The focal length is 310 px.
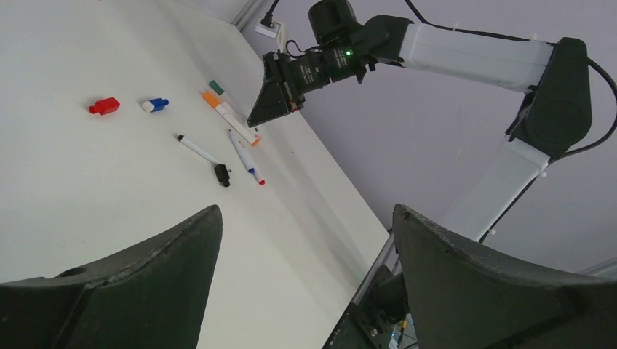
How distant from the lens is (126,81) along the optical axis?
16.36 inches

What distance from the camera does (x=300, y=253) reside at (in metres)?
0.47

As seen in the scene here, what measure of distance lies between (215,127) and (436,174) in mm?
536

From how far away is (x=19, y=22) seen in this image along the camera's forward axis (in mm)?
346

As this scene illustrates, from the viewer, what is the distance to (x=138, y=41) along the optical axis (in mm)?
487

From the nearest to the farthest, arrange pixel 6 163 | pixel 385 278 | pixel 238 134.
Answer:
pixel 6 163 → pixel 238 134 → pixel 385 278

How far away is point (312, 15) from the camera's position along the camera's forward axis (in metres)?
0.49

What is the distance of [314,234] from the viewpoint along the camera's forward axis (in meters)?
0.53

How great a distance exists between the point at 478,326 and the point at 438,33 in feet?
1.43

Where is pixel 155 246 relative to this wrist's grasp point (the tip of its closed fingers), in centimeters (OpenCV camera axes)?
(-4.6, 0.4, -5.4)

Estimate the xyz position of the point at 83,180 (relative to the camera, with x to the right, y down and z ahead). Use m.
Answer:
(-0.214, 0.005, 0.292)

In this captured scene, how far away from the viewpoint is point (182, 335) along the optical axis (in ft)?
0.34

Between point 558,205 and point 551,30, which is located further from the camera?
point 558,205

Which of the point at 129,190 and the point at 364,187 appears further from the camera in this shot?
the point at 364,187

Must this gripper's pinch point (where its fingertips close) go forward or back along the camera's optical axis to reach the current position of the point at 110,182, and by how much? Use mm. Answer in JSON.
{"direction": "forward", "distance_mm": 163}

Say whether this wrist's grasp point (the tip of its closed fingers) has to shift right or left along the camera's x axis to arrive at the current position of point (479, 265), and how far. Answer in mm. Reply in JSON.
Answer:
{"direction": "right", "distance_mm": 44}

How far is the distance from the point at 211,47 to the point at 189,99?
0.754 feet

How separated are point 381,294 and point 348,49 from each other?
0.40 meters

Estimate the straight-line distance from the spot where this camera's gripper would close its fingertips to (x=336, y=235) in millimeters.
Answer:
445

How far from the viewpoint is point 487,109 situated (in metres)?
0.70

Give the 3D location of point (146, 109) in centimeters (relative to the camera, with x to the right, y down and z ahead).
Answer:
(-21.4, -8.7, 40.7)

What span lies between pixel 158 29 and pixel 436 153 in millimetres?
645

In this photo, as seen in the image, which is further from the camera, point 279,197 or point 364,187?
point 364,187

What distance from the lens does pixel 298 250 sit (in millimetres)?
470

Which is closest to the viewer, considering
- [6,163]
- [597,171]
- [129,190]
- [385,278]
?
[6,163]

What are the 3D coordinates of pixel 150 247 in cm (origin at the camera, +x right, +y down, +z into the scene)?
(-4.8, 2.2, 9.3)

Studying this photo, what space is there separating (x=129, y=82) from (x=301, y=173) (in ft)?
1.08
